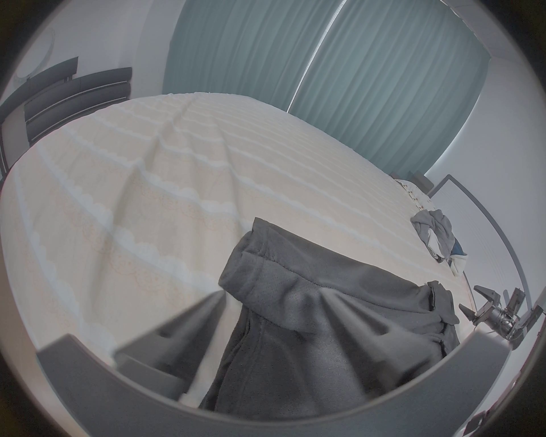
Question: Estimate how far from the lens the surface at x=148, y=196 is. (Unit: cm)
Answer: Estimated at 12.6 centimeters.

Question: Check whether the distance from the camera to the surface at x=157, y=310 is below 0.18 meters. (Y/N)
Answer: Y.

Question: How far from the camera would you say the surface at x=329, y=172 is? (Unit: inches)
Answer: The depth is 14.7 inches.

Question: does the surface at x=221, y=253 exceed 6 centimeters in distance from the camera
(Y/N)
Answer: Y.

